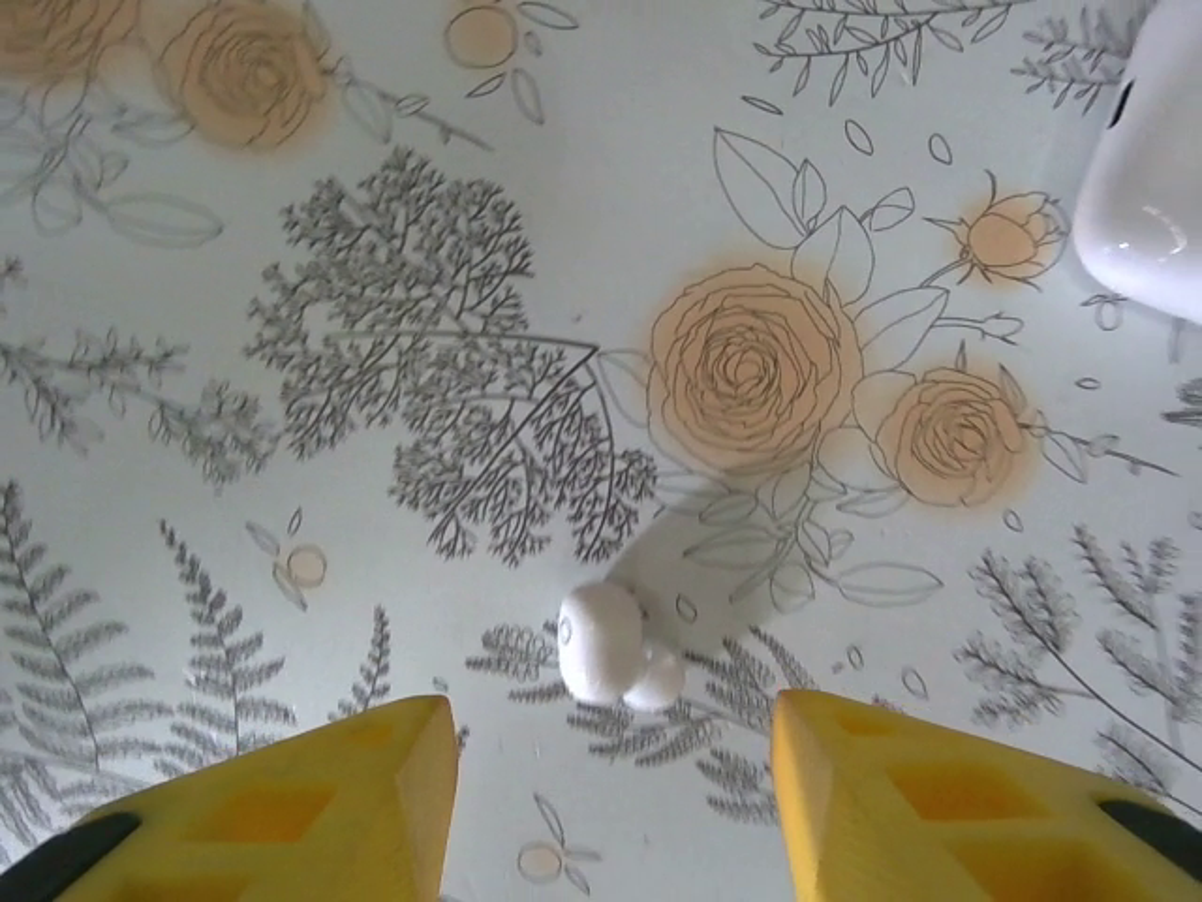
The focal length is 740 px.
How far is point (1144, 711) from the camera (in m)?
0.145
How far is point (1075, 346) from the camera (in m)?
0.140
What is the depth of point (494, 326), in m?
0.136
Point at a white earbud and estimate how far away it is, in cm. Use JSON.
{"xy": [611, 662], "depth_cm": 13.2}
